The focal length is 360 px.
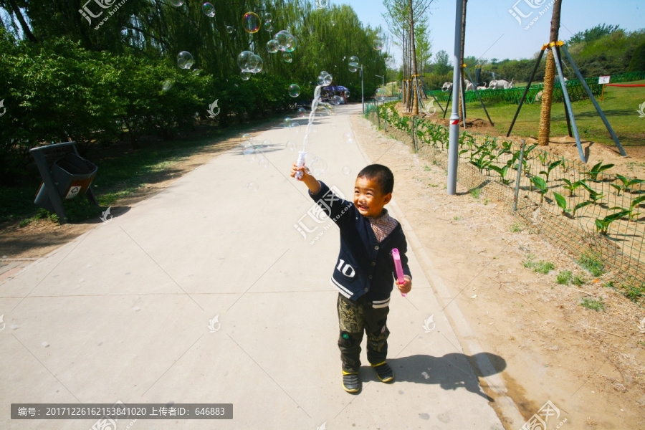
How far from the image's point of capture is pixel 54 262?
16.9 ft

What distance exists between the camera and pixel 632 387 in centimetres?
259

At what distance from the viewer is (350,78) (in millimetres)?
50188

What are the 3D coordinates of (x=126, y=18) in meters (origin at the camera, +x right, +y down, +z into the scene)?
(-9.31, -9.35, 17.16)

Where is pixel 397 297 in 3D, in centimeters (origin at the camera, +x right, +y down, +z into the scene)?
(81, 89, 391)

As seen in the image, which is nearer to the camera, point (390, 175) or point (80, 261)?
point (390, 175)

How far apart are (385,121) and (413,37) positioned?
19.6 ft

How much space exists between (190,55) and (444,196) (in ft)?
23.3

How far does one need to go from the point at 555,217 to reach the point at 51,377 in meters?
6.54

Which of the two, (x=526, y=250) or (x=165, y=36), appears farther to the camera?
(x=165, y=36)

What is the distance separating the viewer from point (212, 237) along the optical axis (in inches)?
225

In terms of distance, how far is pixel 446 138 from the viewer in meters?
10.4

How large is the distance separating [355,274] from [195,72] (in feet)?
62.6

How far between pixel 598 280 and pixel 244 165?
32.1ft

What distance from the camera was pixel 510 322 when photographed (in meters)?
3.37

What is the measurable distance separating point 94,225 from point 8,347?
3643 mm

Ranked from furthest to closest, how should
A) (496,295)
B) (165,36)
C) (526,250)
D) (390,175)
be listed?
(165,36), (526,250), (496,295), (390,175)

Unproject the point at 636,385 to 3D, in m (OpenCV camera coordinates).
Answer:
(2.26, 1.23, 2.60)

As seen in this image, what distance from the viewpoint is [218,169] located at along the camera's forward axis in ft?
36.7

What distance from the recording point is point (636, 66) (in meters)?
36.2

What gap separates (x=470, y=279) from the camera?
4.14 m

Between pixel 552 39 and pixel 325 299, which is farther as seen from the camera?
pixel 552 39

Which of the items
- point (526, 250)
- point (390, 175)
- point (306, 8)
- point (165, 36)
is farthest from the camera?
point (306, 8)
